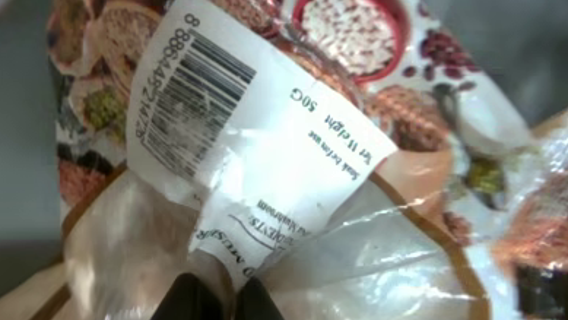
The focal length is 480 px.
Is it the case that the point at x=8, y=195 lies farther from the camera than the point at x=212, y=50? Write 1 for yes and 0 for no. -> 1
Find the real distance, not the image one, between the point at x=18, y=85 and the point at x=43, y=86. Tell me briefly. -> Estimated: 0.6 centimeters.
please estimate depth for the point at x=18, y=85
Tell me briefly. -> 11.1 centimeters from the camera.
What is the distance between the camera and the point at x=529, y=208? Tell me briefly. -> 11.0 centimeters, roughly.
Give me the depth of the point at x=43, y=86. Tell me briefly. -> The point at x=43, y=86 sits about 11.1 centimeters away.
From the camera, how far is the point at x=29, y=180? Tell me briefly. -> It's roughly 11.6 centimeters from the lens.
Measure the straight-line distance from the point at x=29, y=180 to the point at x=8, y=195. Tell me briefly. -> They're about 0.7 centimeters apart.
